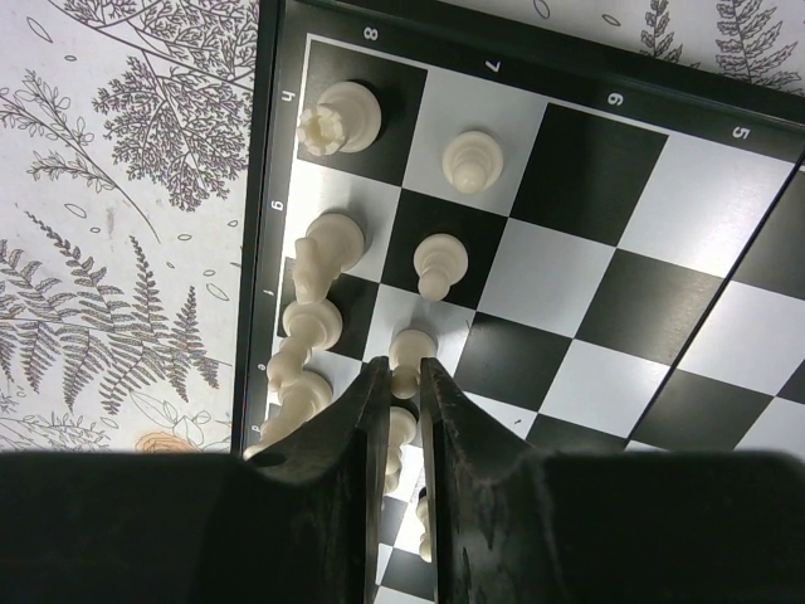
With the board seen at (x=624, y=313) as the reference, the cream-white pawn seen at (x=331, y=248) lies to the left in the picture.
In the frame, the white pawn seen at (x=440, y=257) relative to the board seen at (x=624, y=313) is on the left.
